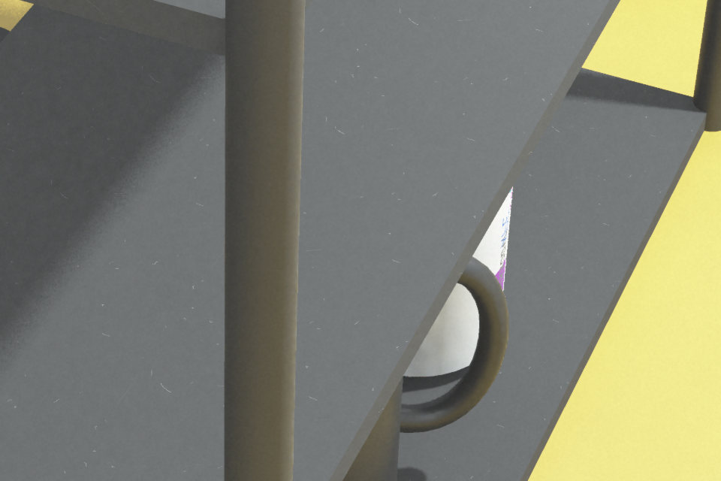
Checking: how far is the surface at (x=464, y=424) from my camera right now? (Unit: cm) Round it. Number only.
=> 96
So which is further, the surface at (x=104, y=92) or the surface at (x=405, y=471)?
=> surface at (x=405, y=471)
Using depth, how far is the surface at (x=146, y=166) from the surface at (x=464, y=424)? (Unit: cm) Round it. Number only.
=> 21
